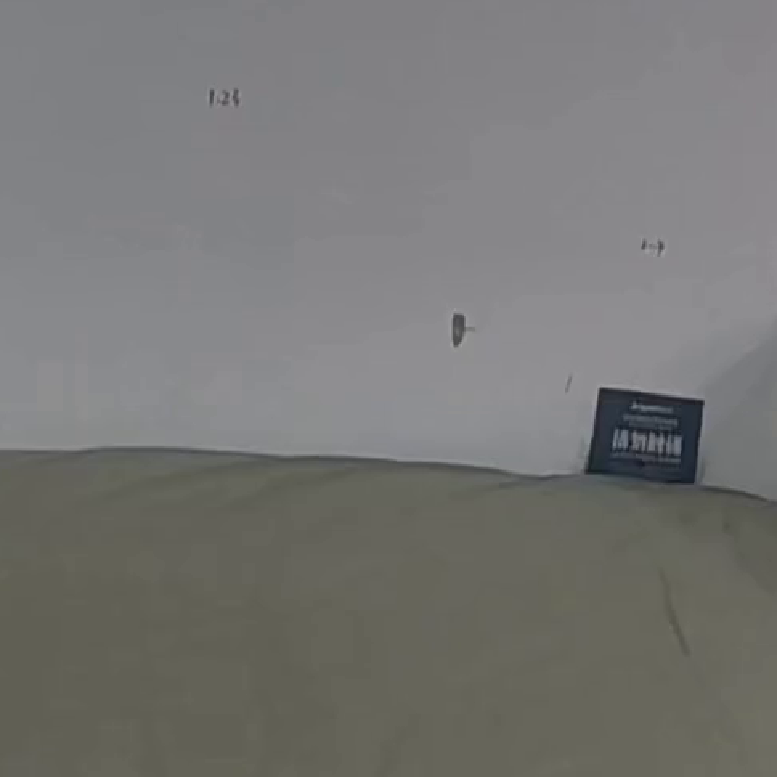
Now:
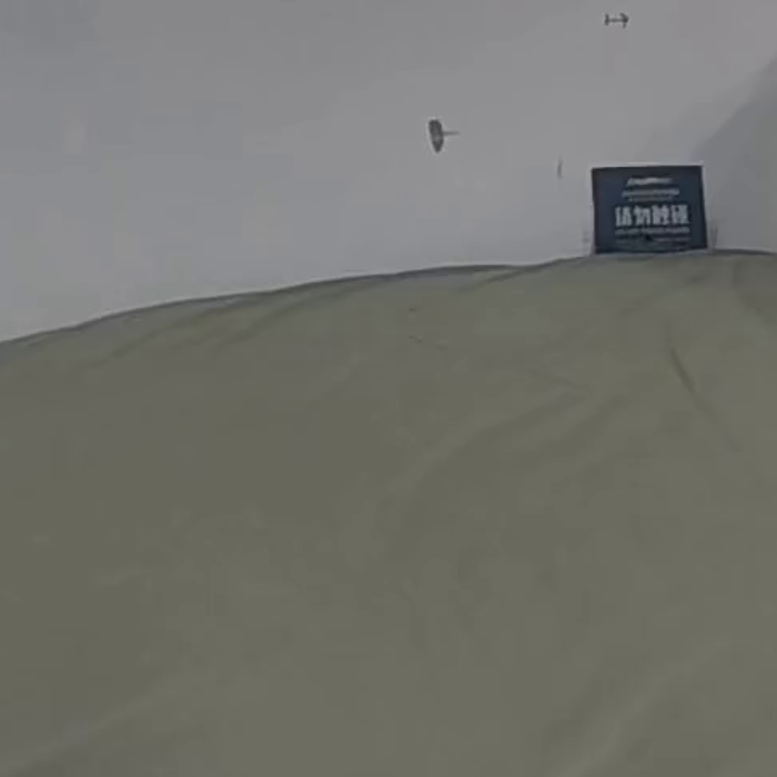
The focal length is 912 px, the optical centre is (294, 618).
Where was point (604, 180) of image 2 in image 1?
[609, 401]
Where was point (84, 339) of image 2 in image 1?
[75, 470]
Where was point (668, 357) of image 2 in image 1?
[664, 609]
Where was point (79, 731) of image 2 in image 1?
out of view
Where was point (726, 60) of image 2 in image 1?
[747, 301]
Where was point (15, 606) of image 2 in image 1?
out of view
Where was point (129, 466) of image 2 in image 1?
[122, 640]
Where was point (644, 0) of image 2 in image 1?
[682, 231]
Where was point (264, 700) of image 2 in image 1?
out of view
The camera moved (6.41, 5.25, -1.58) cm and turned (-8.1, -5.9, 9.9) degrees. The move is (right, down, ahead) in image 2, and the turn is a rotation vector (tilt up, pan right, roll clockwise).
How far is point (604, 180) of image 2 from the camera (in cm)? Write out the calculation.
In image 1: (609, 401)
Lens distortion: too large to triangulate
Depth: about 114.5 cm
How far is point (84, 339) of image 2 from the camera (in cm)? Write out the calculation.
In image 1: (75, 470)
Lens distortion: too large to triangulate
Depth: about 102.7 cm
